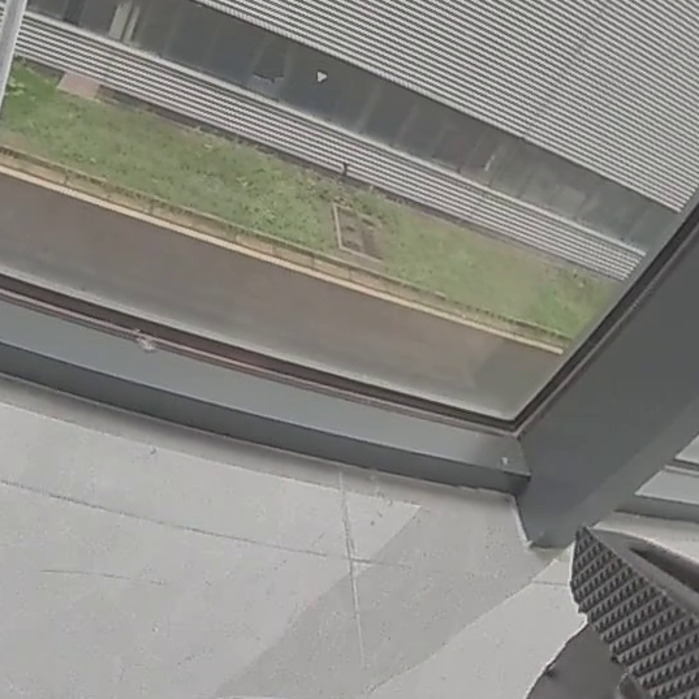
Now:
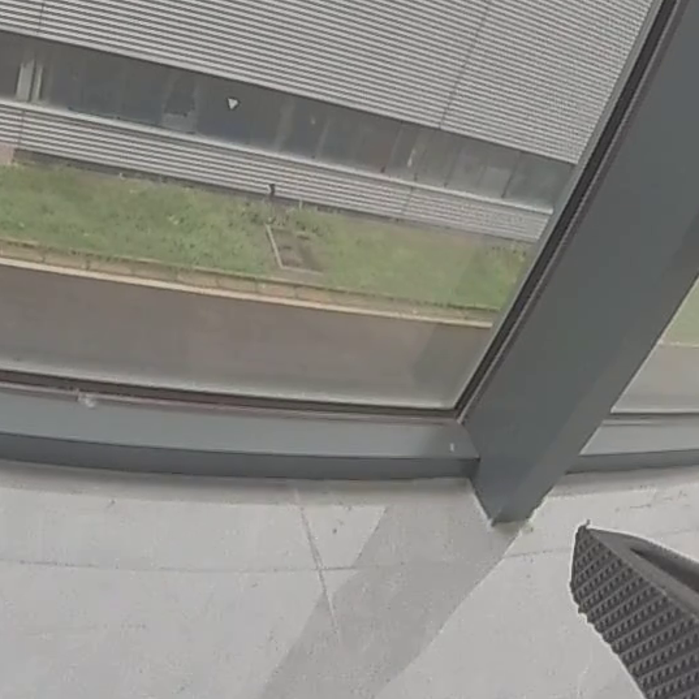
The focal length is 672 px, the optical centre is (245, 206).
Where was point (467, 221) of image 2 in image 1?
[536, 238]
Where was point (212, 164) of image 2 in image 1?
[296, 137]
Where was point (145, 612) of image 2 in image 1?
[151, 572]
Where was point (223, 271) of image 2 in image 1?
[287, 247]
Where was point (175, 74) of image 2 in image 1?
[274, 40]
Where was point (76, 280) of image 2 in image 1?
[139, 231]
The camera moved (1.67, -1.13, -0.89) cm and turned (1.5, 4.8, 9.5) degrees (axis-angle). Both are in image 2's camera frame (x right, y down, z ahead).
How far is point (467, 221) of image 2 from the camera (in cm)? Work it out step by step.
In image 1: (536, 238)
Lens distortion: too large to triangulate
Depth ~ 74.0 cm
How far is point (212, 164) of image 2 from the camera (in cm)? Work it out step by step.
In image 1: (296, 137)
Lens distortion: small
With the camera's turn undone = (296, 137) rotated by (-1.5, -4.8, -9.5) degrees = (229, 152)
Shift in x = 229 - 212 = 17 px
Pixels from centre = 229 - 245 = -16 px
Depth = (focal length * move right - pixels from centre * move ahead) / shift = (672 * 1.67 - (-16) * (-0.89)) / 17 = (1122.24 - 14.24) / 17 = 1108 / 17 = 65.2 cm
